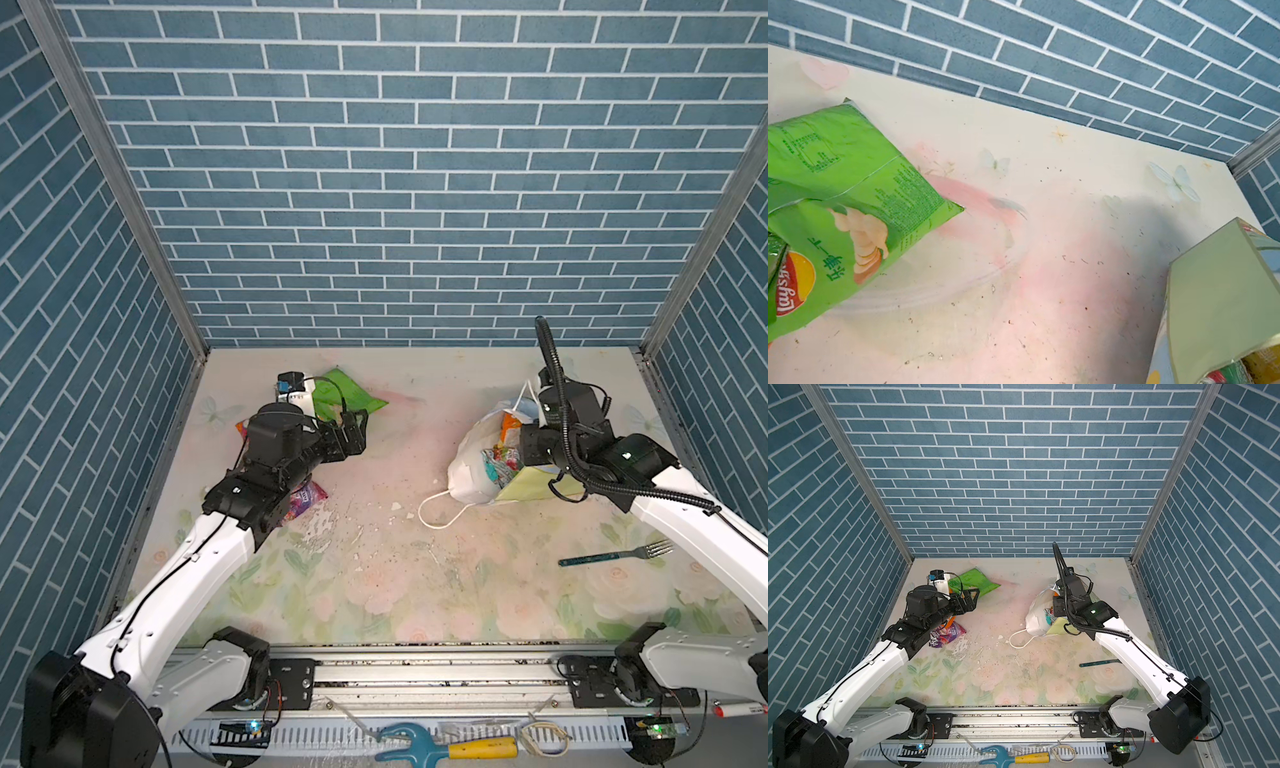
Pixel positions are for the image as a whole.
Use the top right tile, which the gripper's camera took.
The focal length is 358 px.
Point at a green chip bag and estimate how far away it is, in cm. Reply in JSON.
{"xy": [818, 186], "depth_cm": 27.1}
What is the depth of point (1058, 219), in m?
0.483
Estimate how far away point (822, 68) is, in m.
0.433
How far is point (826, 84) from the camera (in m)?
0.423
